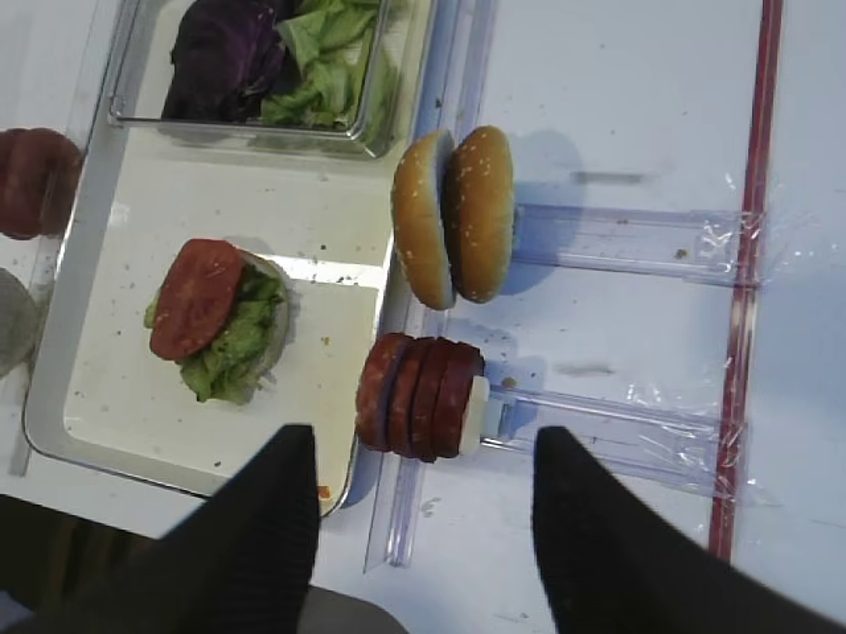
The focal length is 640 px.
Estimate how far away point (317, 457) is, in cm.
39.6
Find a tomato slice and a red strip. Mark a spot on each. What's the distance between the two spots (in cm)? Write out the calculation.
Tomato slice: at (204, 276), depth ≈ 40.8 cm
Red strip: at (732, 423), depth ≈ 32.8 cm
Difference across the image ≈ 30.5 cm
Depth difference = 40.8 - 32.8 = 8.0 cm
Straight-line distance = √(difference across the image² + depth difference²) = √(30.5² + 8.0²) = 31.5 cm
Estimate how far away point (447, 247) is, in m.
0.32
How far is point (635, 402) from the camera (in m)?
0.34
